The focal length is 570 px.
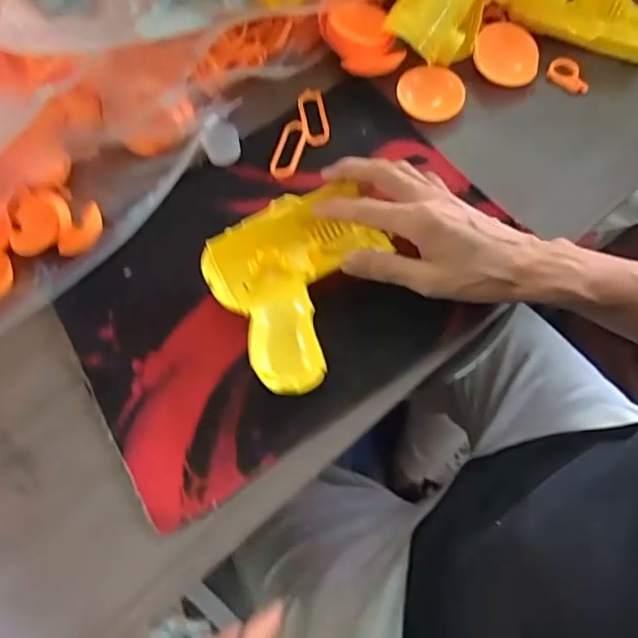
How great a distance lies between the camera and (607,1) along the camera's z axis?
0.487 m

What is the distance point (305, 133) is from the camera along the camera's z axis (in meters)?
0.455

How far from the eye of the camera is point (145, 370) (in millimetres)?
387

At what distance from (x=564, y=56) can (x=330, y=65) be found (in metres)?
0.202

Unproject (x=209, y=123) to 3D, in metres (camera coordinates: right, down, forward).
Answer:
(-0.089, -0.158, 0.451)

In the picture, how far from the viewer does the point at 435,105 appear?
456 mm

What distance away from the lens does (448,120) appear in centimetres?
45.6

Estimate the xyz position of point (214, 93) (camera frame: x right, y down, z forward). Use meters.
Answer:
(-0.085, -0.185, 0.457)

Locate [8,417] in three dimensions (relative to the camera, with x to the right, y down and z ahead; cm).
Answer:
(-20.9, 6.6, 38.0)

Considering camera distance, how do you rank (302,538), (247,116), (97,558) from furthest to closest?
(302,538), (247,116), (97,558)

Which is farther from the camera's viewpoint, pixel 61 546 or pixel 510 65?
pixel 510 65

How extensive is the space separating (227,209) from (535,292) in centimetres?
23.3

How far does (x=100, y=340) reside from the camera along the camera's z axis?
0.396m

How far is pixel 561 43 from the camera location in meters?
0.491

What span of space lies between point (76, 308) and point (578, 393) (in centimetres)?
44.6

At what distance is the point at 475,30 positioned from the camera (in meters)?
0.479

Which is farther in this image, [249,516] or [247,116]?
[247,116]

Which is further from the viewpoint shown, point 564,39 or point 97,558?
point 564,39

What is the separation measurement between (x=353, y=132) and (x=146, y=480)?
12.16 inches

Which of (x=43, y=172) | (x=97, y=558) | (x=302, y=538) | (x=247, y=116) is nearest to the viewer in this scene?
(x=97, y=558)

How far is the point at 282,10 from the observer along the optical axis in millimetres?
440

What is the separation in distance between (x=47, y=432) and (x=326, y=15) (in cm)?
38.5

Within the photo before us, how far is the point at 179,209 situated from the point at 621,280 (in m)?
0.312
